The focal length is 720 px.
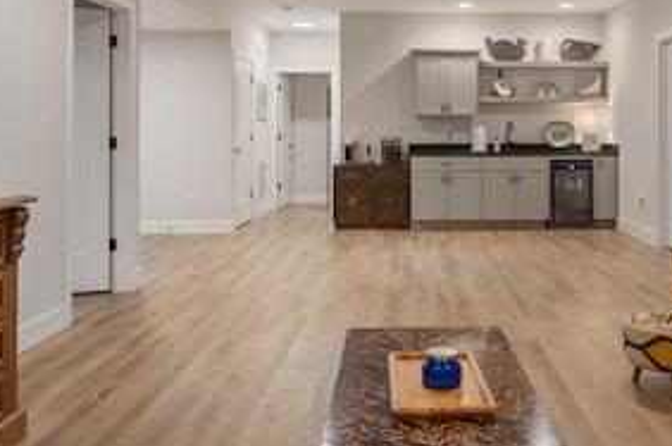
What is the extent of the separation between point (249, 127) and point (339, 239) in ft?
7.35

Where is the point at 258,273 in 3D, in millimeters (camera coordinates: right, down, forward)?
(-591, 378, 6112)

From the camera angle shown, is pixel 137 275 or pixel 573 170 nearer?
pixel 137 275

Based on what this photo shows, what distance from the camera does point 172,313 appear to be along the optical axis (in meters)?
4.91

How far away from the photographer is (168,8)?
672cm

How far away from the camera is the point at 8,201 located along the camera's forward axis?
2844mm

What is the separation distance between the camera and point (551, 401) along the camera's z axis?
3109 mm

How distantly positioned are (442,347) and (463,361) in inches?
4.6

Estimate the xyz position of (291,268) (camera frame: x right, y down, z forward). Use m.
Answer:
(-0.34, 0.35, 6.29)

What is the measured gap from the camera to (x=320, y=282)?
18.7 ft

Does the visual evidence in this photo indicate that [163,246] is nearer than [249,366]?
No

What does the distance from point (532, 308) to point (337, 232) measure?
153 inches

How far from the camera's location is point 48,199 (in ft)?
14.0

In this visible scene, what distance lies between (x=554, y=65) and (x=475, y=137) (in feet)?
4.46

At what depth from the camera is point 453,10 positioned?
8414 millimetres

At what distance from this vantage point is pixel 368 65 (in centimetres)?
873

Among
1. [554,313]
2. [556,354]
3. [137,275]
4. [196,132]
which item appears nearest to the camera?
[556,354]

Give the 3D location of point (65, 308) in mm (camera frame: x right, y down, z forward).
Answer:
(-1538, 469, 4590)

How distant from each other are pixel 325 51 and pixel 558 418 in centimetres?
842

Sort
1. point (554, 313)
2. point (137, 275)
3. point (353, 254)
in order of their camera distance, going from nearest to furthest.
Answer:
point (554, 313) < point (137, 275) < point (353, 254)

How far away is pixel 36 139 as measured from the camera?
410 centimetres

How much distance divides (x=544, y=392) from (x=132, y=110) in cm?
357

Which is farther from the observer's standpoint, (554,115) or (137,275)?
(554,115)
